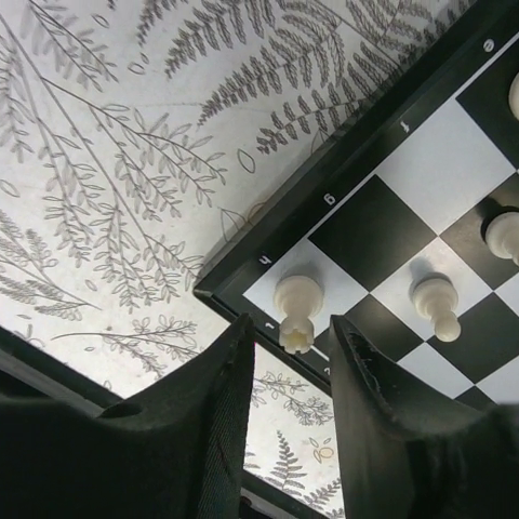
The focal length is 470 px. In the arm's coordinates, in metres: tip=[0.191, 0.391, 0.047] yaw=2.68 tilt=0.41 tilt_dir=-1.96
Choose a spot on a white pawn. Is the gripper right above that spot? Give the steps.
White pawn: pixel (298, 294)
Spot straight below the gripper: (294, 300)
Offset right in the image ≈ 0.001 m
Offset up in the image ≈ 0.000 m
Image right, in the arm's axes = (cos(yaw), sin(yaw)) = (cos(2.68), sin(2.68)) = (-0.895, 0.445)
Image up, in the arm's axes = (-sin(yaw), cos(yaw)) = (-0.445, -0.895)
Move = offset right × image right + offset up × image up = 0.001 × (-0.895, 0.445) + 0.000 × (-0.445, -0.895) = (-0.001, 0.000) m
New position = tip + move = (0.191, 0.391) + (-0.001, 0.000) = (0.190, 0.391) m
Length of the move = √((-0.001)² + 0.000²) = 0.001 m
Lined up (within 0.02 m)? 0.001 < 0.02, so yes
